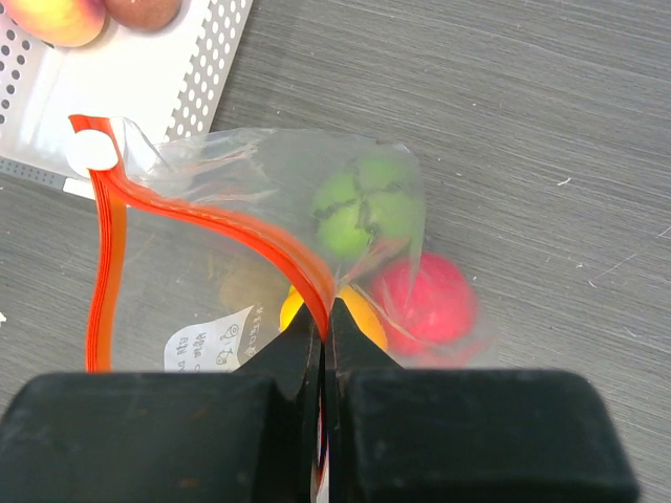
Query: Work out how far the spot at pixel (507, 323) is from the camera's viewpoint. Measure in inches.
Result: 13.6
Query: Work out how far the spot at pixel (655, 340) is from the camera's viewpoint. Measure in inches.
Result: 13.1
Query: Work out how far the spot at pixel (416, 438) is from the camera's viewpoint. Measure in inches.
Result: 1.2
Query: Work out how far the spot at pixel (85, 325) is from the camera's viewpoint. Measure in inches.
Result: 15.1
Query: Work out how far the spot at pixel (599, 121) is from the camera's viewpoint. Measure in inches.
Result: 13.8
